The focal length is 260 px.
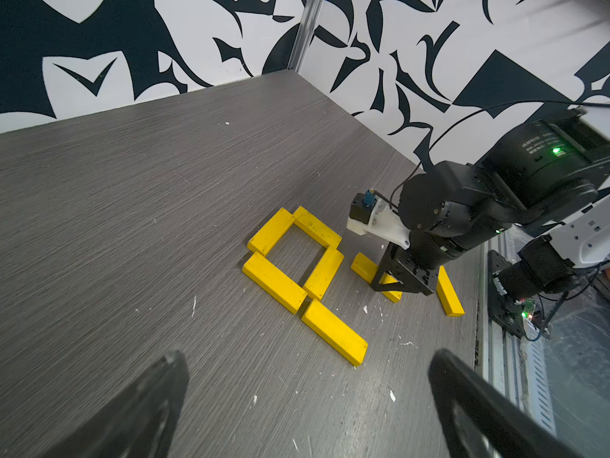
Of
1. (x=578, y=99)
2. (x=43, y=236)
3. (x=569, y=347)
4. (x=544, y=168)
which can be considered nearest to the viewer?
(x=544, y=168)

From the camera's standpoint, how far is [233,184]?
429mm

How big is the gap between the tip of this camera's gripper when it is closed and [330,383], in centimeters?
24.9

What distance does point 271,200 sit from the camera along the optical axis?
44.3cm

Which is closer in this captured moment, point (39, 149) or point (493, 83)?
point (39, 149)

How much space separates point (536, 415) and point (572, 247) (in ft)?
0.82

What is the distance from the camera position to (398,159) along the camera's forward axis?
0.72 metres

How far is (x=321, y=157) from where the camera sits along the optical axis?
57.9 cm

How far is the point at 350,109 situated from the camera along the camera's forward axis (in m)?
0.83

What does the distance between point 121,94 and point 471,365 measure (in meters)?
0.71

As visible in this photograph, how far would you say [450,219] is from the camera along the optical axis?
0.801ft

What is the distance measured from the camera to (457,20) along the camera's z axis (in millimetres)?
601

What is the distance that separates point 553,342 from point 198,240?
0.69 m

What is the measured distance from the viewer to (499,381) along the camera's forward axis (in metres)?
0.41

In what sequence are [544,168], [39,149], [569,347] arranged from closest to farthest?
[544,168] < [39,149] < [569,347]

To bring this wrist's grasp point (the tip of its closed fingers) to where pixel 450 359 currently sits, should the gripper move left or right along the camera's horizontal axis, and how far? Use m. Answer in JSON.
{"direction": "right", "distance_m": 0.049}

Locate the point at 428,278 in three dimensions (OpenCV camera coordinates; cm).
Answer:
(15.9, 5.9, 33.3)

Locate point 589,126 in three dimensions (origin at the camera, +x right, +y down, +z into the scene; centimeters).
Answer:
(24.2, -8.2, 21.7)

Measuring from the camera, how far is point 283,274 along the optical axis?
1.150 ft

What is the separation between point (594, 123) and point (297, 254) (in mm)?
339

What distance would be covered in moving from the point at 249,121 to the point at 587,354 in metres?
0.84

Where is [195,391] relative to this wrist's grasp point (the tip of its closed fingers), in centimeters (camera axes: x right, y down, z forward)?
(-10.7, 10.2, 15.9)

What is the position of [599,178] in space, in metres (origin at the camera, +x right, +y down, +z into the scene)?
(0.250, -0.040, 0.218)

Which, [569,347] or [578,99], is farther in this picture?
[578,99]

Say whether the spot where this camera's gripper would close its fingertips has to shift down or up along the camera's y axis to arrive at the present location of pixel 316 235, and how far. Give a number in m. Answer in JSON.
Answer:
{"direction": "up", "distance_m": 0.038}

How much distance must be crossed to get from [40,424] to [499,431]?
30.9cm
